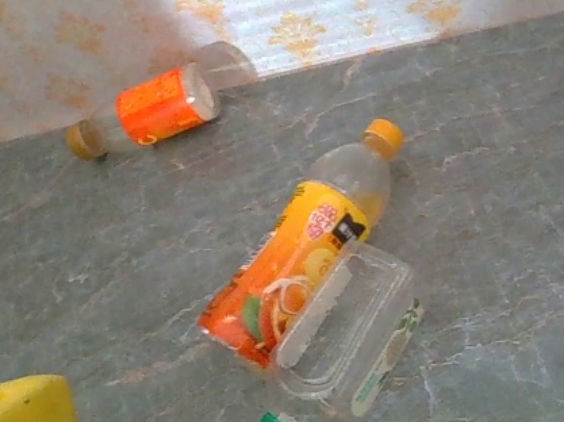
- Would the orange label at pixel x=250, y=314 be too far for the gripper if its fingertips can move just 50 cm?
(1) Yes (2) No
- (2) No
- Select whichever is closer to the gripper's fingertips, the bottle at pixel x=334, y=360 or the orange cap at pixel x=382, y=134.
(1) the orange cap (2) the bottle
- (2) the bottle
